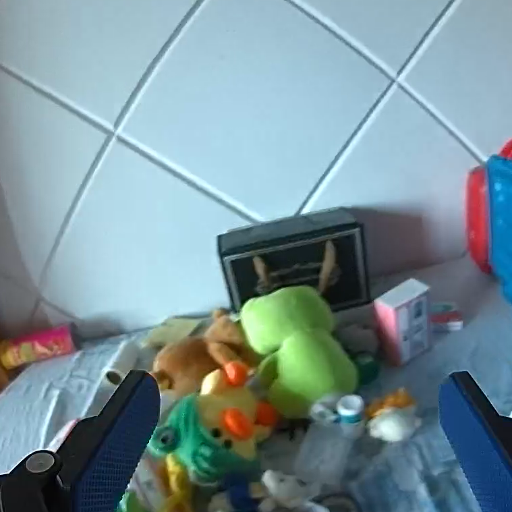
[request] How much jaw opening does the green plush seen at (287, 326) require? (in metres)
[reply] 0.119 metres
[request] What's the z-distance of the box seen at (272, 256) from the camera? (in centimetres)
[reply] 77.4 centimetres
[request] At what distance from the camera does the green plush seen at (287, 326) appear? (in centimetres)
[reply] 59.5 centimetres
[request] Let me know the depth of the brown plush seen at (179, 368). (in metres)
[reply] 0.605 metres
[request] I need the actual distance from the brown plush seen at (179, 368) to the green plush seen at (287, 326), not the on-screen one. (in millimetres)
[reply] 182 millimetres
